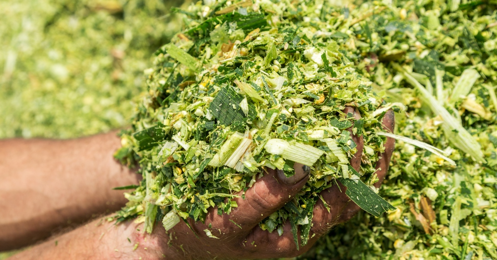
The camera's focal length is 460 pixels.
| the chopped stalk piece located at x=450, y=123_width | 1.2 cm |
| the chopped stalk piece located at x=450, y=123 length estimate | 8.7 cm |
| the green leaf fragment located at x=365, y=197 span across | 1.3 cm |
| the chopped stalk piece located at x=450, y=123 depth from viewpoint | 32.9 cm |
